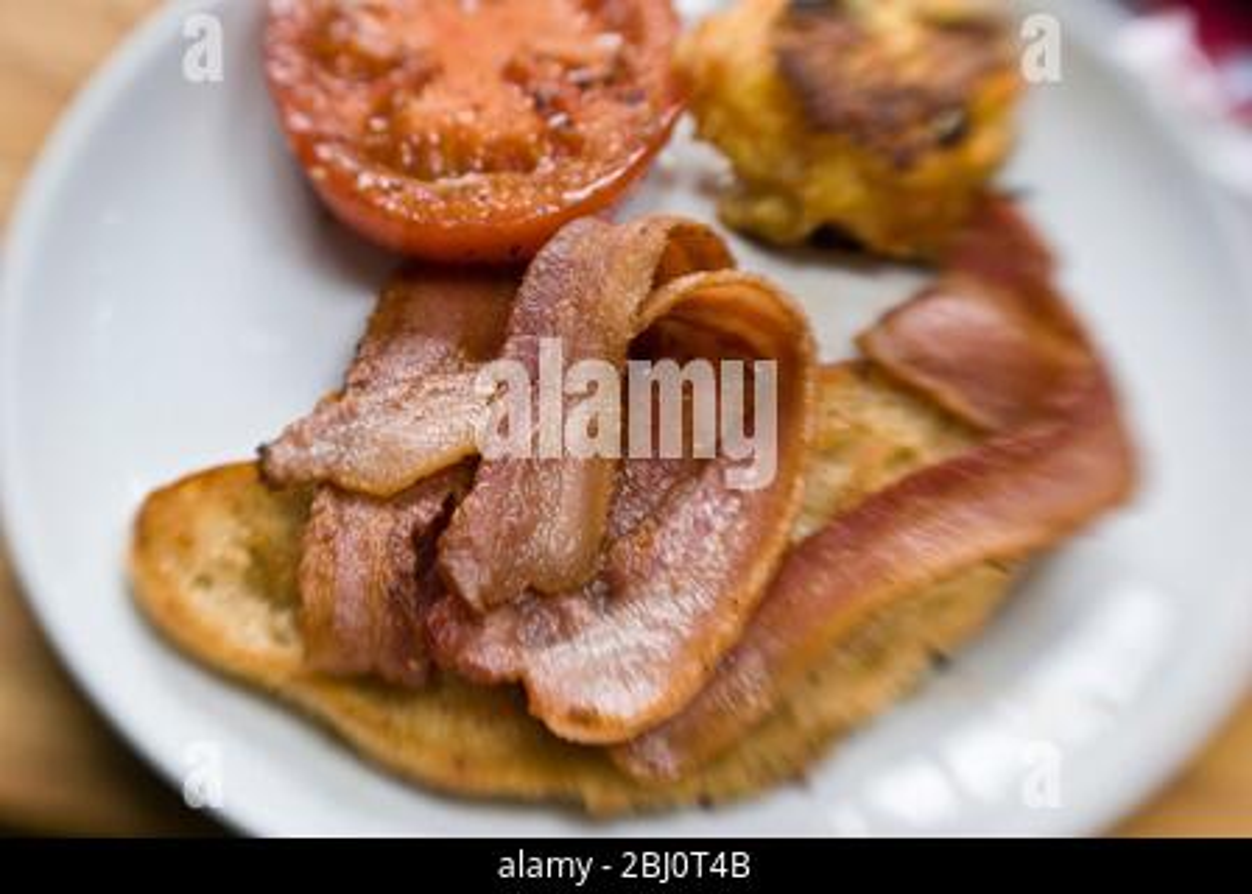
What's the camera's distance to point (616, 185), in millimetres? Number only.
384
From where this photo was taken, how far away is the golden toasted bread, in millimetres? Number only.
347
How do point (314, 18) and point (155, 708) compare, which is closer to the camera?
point (155, 708)
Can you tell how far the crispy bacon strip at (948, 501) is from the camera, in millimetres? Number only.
358
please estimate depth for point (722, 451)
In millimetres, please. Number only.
363
